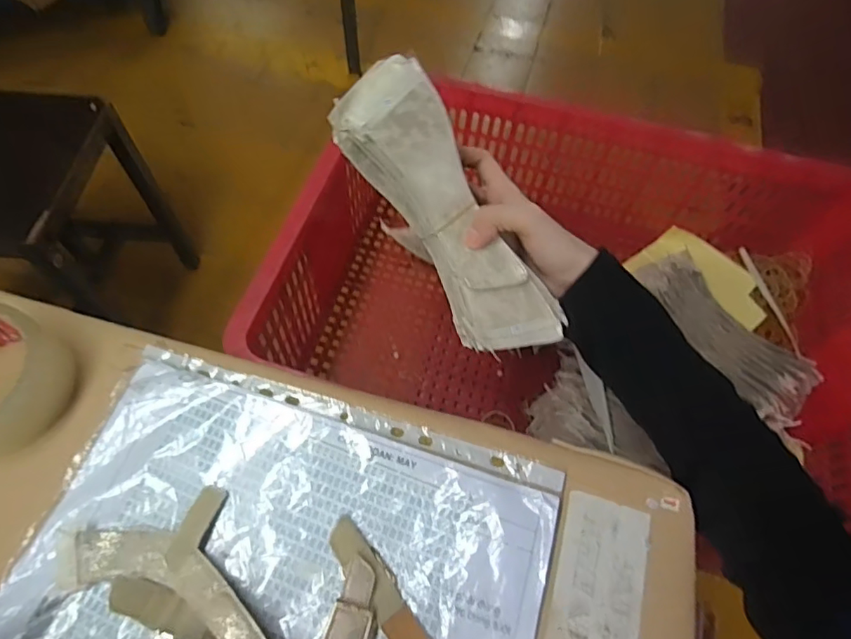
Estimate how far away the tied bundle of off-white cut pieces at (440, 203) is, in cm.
38.9
